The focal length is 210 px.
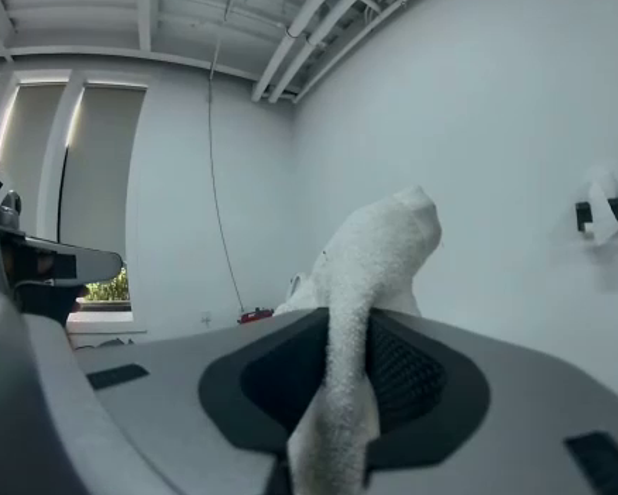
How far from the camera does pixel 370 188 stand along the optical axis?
1.243m

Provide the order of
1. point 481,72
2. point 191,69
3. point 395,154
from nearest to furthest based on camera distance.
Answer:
point 481,72 → point 395,154 → point 191,69

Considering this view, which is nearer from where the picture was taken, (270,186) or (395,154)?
(395,154)

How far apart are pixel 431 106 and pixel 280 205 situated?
5.267 ft

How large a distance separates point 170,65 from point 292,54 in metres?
1.237

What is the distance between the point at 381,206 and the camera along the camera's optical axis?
0.114m

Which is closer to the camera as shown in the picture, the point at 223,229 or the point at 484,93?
the point at 484,93

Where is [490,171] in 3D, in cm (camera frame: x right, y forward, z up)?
(73.0, 63.2, 28.5)

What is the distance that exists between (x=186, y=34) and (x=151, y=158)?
1158mm

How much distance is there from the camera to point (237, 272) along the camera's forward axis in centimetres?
196.5

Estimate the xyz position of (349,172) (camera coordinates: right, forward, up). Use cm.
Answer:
(27.4, 140.1, 52.0)

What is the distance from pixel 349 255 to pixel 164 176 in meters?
2.070

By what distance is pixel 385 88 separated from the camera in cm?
101.0

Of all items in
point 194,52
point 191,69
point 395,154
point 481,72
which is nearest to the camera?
point 481,72

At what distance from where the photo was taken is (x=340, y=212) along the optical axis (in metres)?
1.527

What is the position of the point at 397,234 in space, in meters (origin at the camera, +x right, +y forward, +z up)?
(0.047, 0.108, 0.006)

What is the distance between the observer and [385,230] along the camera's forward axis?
10.9cm

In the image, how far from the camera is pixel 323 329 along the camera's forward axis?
0.103 meters

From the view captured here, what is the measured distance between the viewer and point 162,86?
58.96 inches

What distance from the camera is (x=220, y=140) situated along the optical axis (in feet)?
5.955

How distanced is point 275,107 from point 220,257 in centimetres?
163.7

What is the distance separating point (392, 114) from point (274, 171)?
52.76 inches

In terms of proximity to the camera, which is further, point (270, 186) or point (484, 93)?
point (270, 186)
